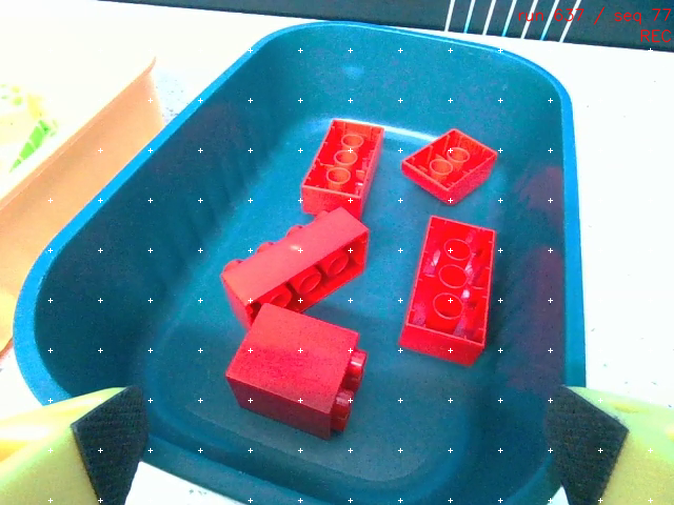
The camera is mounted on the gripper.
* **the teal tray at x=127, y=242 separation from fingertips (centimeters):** 10.9
